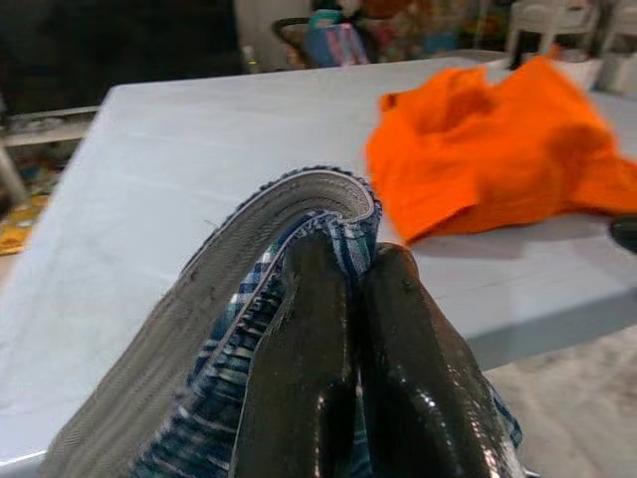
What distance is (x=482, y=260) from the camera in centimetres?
28.9

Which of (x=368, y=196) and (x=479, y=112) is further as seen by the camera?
(x=479, y=112)

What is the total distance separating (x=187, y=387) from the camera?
0.320 feet

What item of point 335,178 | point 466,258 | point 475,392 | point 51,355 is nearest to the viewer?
point 475,392

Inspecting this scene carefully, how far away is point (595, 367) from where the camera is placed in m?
1.048

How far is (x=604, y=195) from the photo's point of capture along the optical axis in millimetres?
316

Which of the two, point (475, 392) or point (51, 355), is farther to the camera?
point (51, 355)

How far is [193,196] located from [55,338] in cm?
17.9

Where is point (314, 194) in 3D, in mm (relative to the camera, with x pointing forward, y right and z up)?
(120, -3, 13)

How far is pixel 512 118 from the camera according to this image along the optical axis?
31.8 centimetres

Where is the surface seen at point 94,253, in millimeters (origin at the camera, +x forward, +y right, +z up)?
(315, -178, -12)

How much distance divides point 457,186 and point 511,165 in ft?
0.143

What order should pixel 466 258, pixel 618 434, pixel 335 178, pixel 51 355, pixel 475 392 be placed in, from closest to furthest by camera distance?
pixel 475 392 < pixel 335 178 < pixel 51 355 < pixel 466 258 < pixel 618 434

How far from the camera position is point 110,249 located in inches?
12.58

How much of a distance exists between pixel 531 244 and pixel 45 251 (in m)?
0.376

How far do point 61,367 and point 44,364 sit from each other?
0.42 inches

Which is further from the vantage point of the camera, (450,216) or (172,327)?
(450,216)

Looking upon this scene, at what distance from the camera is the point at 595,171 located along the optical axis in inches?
12.41

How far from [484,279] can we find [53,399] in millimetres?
264

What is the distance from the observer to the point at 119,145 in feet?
1.645

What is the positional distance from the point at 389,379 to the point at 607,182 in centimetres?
33.5

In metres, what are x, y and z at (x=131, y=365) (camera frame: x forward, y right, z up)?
(0.140, -0.066, -0.044)

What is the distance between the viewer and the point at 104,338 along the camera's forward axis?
0.244 metres
